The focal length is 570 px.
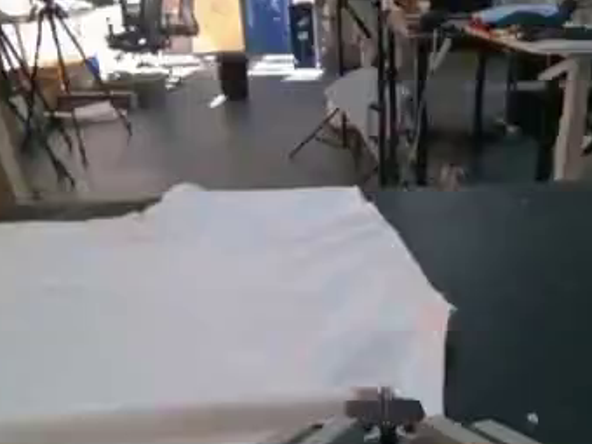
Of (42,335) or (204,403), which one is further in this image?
(42,335)

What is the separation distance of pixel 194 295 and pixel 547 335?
229 mm

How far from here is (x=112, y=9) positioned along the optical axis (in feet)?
20.347

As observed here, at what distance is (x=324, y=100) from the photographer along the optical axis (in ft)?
16.028

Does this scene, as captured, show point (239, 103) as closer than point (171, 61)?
Yes

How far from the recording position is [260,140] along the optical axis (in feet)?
12.887

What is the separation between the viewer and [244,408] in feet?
0.910

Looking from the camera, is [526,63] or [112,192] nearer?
[112,192]

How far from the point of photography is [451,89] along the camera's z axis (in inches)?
190.86

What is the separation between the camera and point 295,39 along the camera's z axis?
6.674 meters

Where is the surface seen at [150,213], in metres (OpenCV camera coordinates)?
(-0.132, -0.007, 0.541)

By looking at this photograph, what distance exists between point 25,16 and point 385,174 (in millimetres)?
3480

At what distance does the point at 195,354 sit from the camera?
0.328m

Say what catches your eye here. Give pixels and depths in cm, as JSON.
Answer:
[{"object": "shirt", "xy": [87, 317], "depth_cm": 37.9}]

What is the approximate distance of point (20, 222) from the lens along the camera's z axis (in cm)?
55.6

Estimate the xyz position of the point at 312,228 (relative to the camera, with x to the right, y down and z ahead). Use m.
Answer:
(0.015, 0.006, 0.475)

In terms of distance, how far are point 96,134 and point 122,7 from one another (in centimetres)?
241.9

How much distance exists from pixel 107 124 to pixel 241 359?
4692 millimetres
